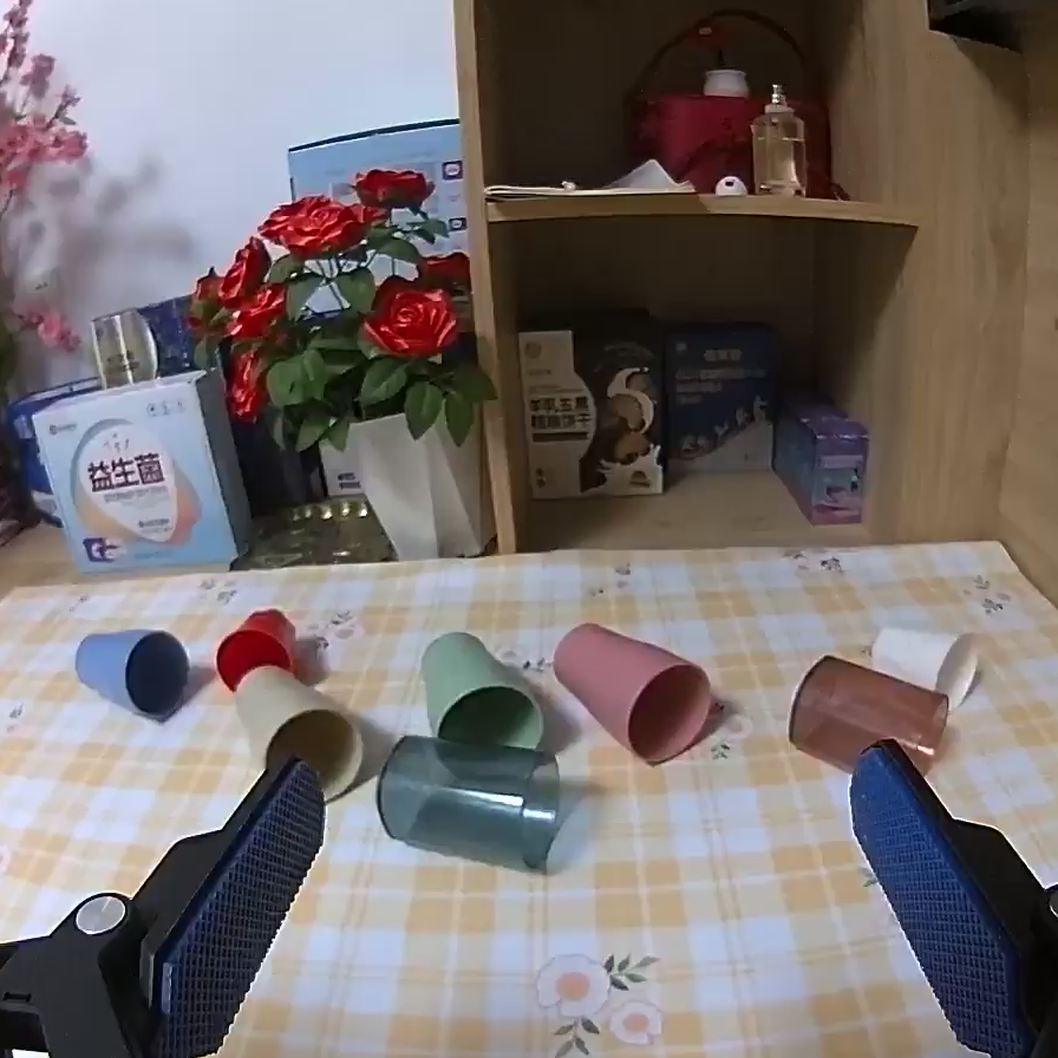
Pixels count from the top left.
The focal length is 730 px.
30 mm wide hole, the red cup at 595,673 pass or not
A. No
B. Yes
A

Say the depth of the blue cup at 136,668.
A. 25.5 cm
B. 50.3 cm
B

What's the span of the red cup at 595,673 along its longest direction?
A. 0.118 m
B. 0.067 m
A

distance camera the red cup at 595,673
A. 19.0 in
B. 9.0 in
A

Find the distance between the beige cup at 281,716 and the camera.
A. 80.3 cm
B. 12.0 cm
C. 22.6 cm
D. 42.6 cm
D

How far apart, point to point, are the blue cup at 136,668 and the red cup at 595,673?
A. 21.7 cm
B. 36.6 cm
B

